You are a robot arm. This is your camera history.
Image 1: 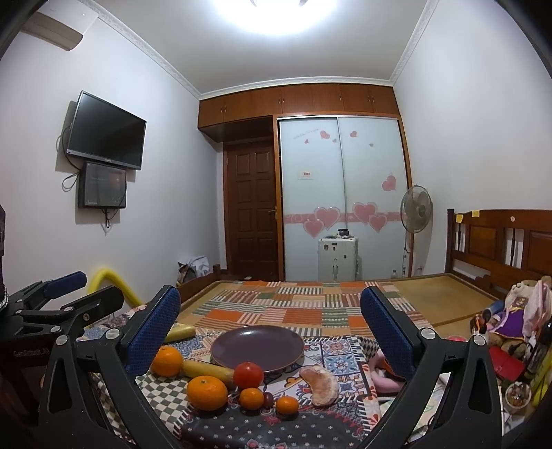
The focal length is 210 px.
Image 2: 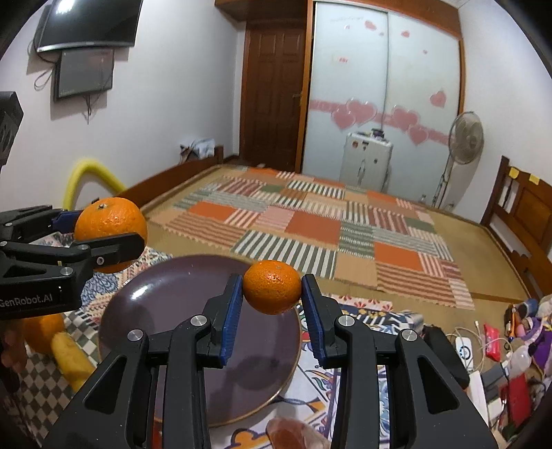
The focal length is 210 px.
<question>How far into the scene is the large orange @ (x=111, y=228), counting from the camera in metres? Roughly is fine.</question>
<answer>Its depth is about 0.1 meters.</answer>
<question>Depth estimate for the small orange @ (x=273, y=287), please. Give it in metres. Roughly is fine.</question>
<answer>0.1 meters.</answer>
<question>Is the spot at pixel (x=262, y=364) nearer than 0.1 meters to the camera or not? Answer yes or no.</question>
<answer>No</answer>
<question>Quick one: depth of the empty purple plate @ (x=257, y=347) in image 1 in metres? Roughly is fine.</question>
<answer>Looks like 0.4 meters.</answer>
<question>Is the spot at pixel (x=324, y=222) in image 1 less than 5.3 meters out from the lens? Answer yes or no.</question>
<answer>Yes</answer>
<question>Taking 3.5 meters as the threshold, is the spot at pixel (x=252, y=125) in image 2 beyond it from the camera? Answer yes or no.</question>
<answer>No</answer>
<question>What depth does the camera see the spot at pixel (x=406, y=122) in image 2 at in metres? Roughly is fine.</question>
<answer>1.5 meters from the camera.</answer>
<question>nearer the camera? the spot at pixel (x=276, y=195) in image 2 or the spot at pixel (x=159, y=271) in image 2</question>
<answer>the spot at pixel (x=159, y=271) in image 2</answer>
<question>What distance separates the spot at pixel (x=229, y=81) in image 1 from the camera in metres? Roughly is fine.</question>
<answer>The camera is 2.2 meters from the spot at pixel (x=229, y=81) in image 1.</answer>
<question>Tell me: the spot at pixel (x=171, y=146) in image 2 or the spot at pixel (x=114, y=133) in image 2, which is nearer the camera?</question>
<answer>I'd say the spot at pixel (x=114, y=133) in image 2.</answer>
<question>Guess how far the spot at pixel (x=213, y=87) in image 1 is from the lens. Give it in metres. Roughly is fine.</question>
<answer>That's 2.3 meters.</answer>
